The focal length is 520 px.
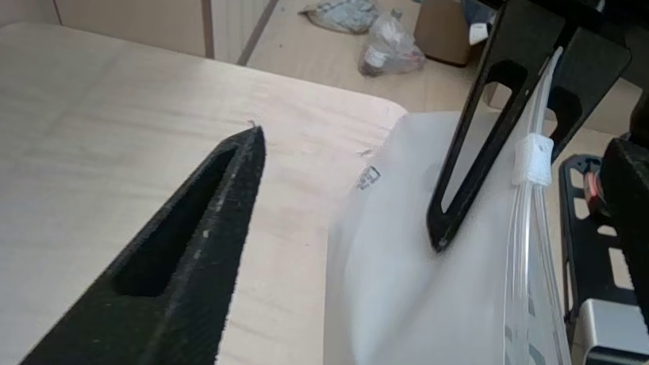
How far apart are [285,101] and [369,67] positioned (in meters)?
1.251

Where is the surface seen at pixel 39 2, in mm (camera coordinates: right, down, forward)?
(-225, -144, 439)

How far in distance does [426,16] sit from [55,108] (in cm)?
141.2

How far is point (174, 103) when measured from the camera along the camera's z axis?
1.317 feet

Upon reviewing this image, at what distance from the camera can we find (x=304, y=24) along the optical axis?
1778 millimetres

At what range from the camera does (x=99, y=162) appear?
0.362m

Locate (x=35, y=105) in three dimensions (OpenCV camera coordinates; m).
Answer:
(-0.201, -0.055, 0.390)

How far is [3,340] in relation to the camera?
0.940 ft

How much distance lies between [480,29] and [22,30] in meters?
1.140

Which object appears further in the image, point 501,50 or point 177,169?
point 177,169

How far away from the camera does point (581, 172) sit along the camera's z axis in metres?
0.613

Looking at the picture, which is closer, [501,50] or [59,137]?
[501,50]

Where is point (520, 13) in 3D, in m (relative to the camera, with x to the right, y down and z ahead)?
(0.063, -0.054, 0.157)

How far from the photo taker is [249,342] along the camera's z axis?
0.975 feet

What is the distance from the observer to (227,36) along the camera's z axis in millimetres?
1457

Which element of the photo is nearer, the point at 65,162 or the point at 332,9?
the point at 65,162

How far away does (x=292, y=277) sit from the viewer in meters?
0.324

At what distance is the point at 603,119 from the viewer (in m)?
1.467

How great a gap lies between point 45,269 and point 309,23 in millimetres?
1586

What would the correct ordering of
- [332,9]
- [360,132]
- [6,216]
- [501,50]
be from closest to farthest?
[501,50], [6,216], [360,132], [332,9]

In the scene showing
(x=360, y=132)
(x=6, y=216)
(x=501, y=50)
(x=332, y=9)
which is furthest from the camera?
(x=332, y=9)

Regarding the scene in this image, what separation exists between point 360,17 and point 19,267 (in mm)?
1624
